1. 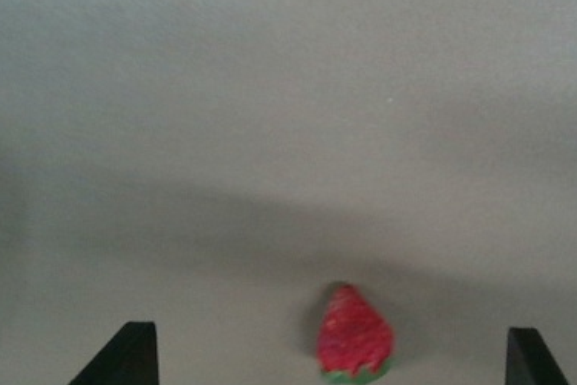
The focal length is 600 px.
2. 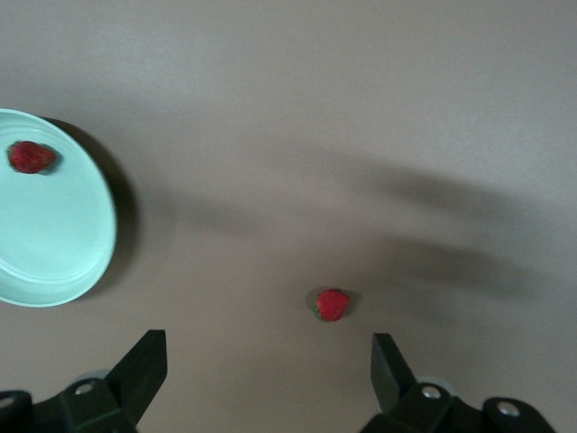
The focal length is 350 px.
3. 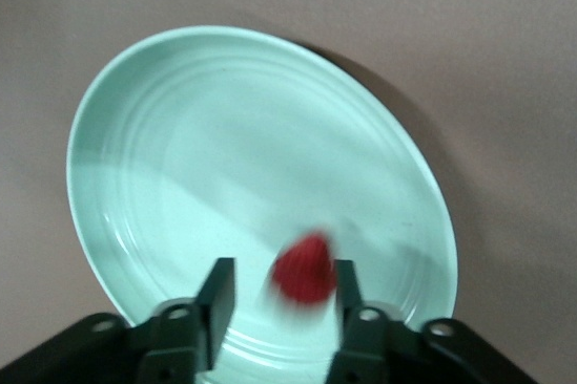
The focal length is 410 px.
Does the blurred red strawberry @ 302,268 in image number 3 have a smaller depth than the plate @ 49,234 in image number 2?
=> Yep
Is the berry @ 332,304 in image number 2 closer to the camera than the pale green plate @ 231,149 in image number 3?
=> Nope
